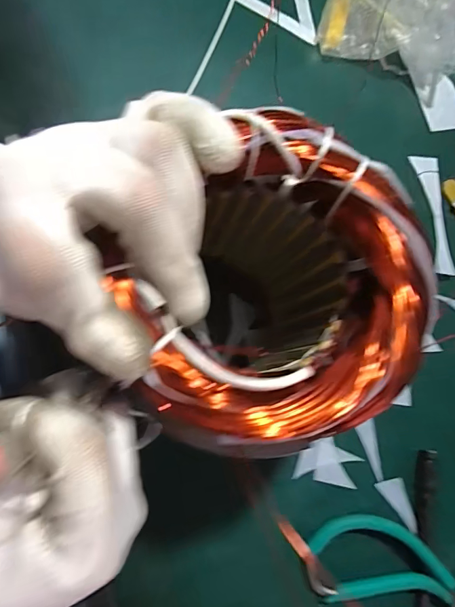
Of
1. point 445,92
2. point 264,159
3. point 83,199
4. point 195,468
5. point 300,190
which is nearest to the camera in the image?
point 83,199

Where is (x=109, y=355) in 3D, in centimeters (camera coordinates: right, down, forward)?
(-3.8, 1.6, 11.8)

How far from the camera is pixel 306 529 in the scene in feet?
0.966

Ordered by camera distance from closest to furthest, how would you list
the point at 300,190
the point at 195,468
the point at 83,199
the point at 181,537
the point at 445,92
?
the point at 83,199, the point at 300,190, the point at 181,537, the point at 195,468, the point at 445,92

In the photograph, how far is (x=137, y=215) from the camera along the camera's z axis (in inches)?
4.45

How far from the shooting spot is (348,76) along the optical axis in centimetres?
39.7

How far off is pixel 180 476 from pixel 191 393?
20.4 cm

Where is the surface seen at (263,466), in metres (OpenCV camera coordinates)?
(0.022, 0.119, 0.299)

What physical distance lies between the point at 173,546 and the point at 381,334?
0.217 m

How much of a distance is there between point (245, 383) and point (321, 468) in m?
0.215

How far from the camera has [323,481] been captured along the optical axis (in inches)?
12.13

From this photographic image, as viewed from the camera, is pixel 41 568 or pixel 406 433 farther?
pixel 406 433

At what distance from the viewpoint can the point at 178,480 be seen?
302mm

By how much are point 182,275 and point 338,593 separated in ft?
0.894

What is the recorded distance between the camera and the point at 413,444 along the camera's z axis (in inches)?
13.15

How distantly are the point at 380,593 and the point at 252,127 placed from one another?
315 mm

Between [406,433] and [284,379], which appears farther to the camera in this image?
[406,433]

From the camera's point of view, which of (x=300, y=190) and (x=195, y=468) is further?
(x=195, y=468)

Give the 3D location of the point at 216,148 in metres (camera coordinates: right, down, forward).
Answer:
(-0.005, -0.055, 0.133)

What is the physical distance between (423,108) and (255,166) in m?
0.333

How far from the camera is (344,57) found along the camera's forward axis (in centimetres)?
39.8

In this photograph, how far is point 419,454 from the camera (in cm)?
32.8

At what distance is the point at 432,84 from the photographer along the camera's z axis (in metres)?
0.417
